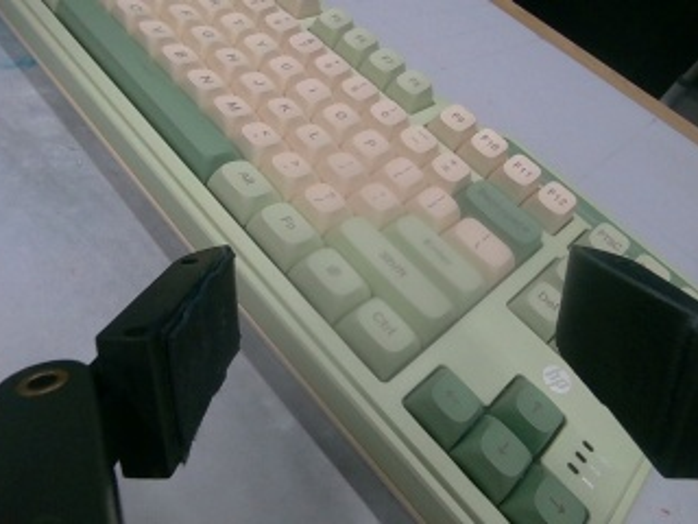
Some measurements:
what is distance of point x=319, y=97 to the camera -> 205 millimetres
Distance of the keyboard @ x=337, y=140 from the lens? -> 198 millimetres
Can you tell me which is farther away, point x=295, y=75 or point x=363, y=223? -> point x=295, y=75
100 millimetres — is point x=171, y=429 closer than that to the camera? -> yep
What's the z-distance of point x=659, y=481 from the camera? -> 171 millimetres
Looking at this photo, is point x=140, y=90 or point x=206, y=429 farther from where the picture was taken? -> point x=140, y=90
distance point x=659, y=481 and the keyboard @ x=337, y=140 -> 180 millimetres
